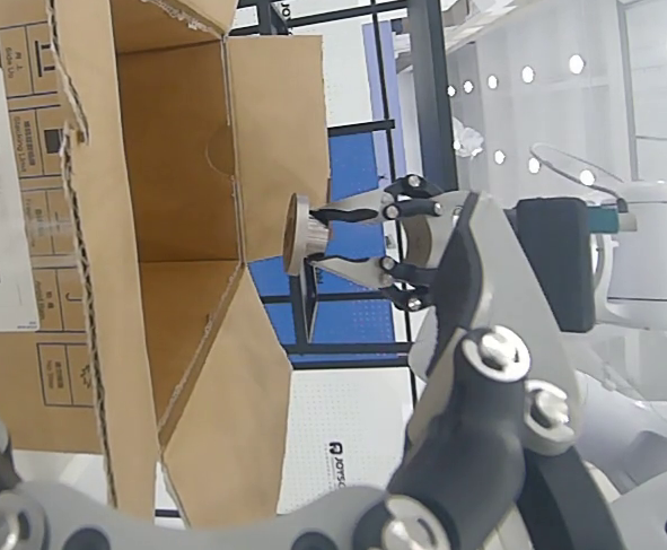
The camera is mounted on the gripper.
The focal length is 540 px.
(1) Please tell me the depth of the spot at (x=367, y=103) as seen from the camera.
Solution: 320 cm.
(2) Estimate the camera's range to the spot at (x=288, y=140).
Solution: 48 cm.
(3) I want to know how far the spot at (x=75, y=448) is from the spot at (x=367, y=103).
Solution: 315 cm.
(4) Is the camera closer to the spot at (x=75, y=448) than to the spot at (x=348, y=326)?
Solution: Yes.
